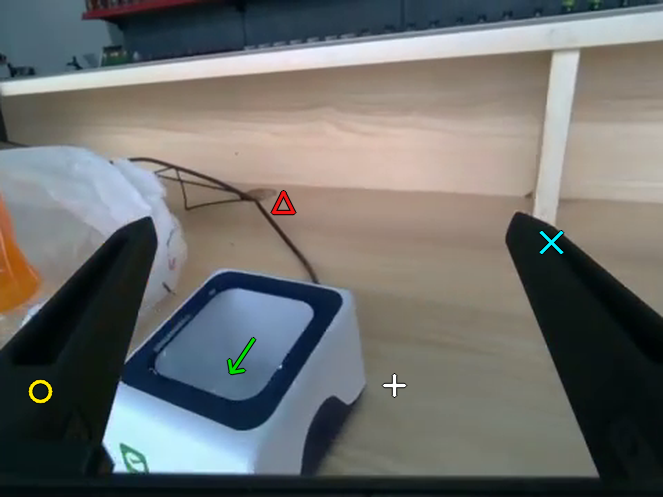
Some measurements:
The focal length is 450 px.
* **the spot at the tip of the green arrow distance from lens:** 203 mm
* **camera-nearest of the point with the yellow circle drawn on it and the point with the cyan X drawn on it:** the point with the yellow circle drawn on it
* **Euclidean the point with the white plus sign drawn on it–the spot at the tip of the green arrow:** 105 mm
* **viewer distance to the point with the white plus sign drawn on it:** 264 mm
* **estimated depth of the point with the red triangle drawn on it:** 546 mm
